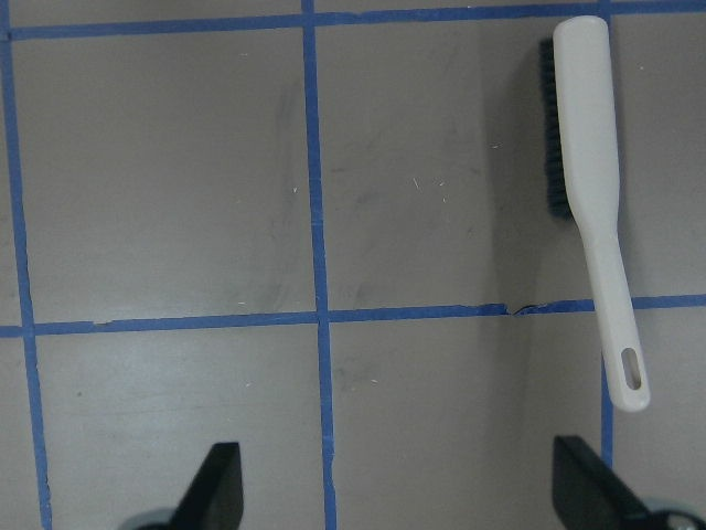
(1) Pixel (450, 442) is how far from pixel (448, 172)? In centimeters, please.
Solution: 22.6 centimeters
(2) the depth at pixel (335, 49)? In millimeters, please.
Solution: 406 millimeters
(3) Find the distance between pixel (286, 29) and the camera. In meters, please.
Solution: 0.404 meters
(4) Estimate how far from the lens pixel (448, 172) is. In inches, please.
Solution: 16.4 inches
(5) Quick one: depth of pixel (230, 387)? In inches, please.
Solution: 16.9 inches
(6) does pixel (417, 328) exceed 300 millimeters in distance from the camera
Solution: yes
